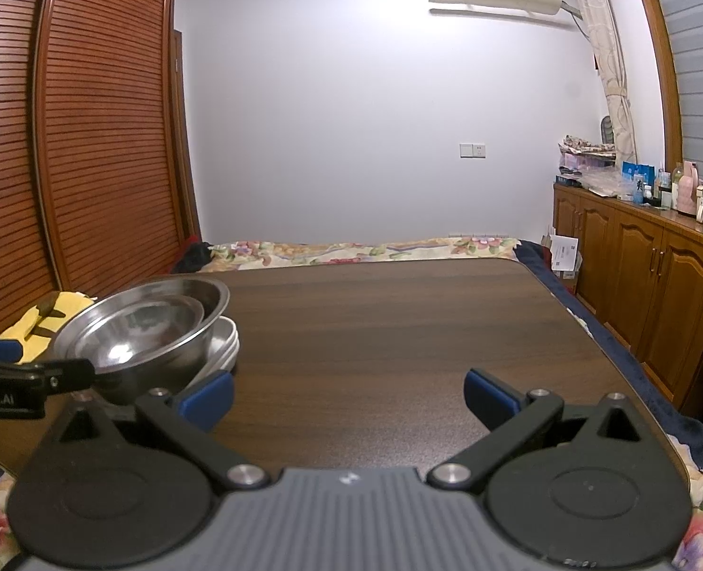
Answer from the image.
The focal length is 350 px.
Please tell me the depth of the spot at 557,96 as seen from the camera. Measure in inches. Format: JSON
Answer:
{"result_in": 68.5}
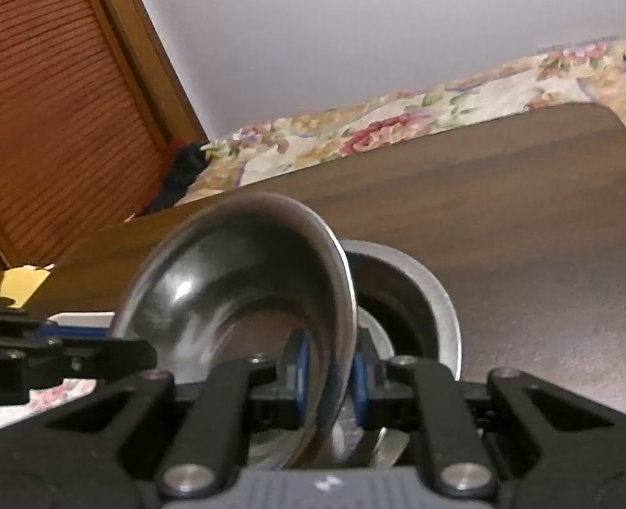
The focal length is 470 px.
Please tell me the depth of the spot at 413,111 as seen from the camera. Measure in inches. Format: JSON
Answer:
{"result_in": 49.5}
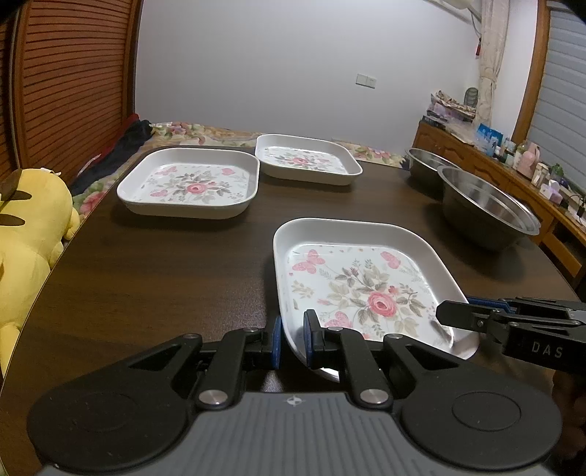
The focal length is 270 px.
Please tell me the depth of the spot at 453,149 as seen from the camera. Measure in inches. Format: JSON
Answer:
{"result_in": 64.5}
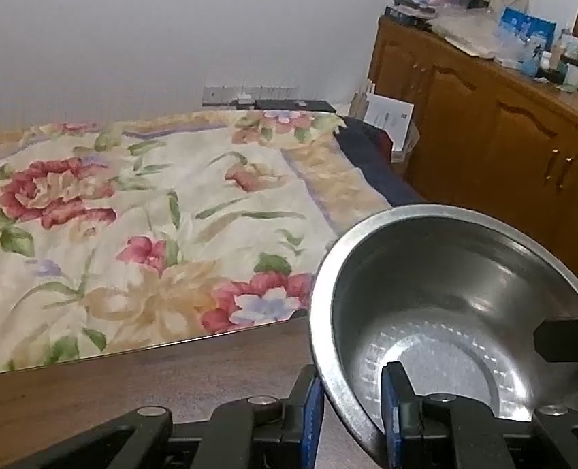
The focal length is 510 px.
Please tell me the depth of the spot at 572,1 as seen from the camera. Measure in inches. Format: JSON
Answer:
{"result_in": 62.2}
